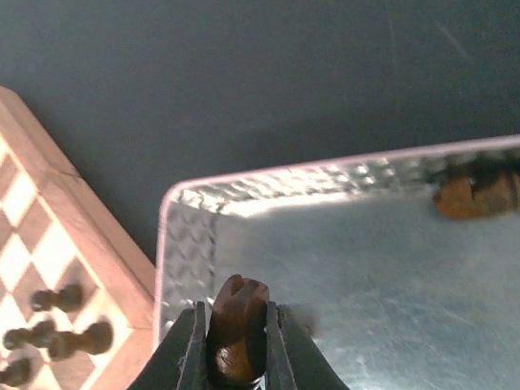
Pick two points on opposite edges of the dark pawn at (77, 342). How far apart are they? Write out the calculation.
True size ≈ 3.3 cm
Edges: (48, 350), (112, 334)
Size in pixels = √((112 − 48)² + (350 − 334)²) = 66 px
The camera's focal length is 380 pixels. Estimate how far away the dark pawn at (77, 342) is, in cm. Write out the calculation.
Depth = focal length × true size / size in pixels = 380 × 3.3 / 66 = 19.0 cm
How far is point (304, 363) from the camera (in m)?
0.063
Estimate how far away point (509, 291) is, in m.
0.138
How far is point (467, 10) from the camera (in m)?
0.164
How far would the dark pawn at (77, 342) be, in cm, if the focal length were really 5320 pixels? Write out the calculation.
Depth = focal length × true size / size in pixels = 5320 × 3.3 / 66 = 266.0 cm
